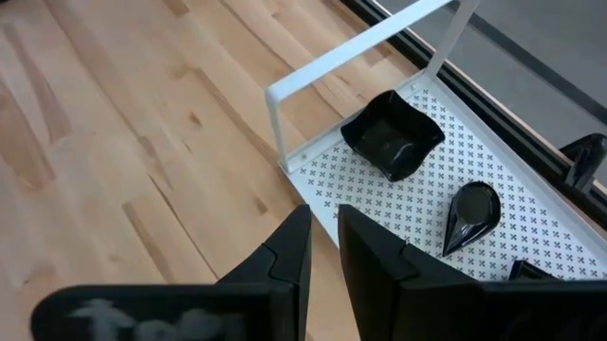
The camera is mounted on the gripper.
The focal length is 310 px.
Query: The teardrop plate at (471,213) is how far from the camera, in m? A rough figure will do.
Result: The camera sees the teardrop plate at (471,213) at a depth of 0.33 meters.
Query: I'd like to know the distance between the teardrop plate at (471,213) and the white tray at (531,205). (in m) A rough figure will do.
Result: Measured point to point, the teardrop plate at (471,213) and the white tray at (531,205) are 0.08 meters apart.
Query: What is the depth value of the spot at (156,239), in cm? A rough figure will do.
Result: In this image, the depth of the spot at (156,239) is roughly 34 centimeters.
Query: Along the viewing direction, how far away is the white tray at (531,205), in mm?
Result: From the lens, the white tray at (531,205) is about 342 millimeters away.
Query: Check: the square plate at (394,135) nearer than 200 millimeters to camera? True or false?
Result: false
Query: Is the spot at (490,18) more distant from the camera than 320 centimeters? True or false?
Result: false
